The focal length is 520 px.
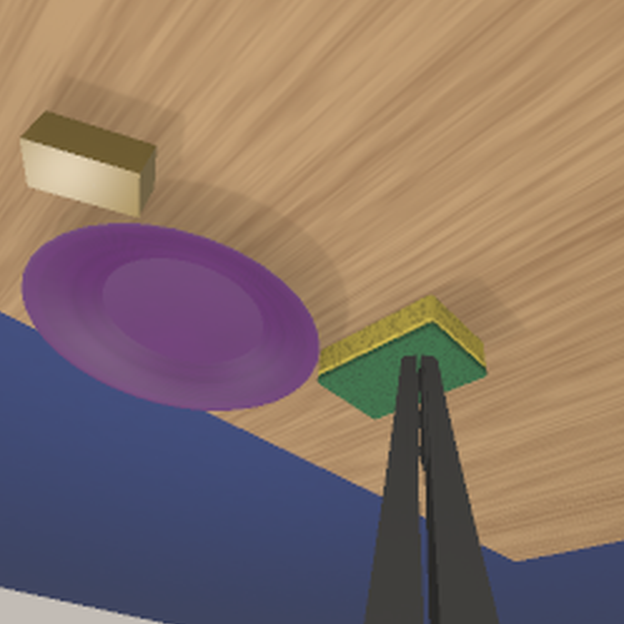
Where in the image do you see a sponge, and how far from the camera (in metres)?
[382, 347], 0.313 metres

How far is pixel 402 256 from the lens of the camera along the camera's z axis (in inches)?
11.42

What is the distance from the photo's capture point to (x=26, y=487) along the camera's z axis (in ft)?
7.981

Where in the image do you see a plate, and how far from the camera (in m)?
[171, 317], 0.349 m

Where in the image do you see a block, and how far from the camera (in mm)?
(88,164), 242 mm

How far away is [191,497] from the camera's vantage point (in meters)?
2.349

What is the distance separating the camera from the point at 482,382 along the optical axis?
37.0cm

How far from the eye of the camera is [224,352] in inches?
14.64

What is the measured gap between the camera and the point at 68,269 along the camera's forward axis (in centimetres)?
31.3

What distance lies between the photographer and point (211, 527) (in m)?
2.621

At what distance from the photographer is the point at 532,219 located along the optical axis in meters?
0.259
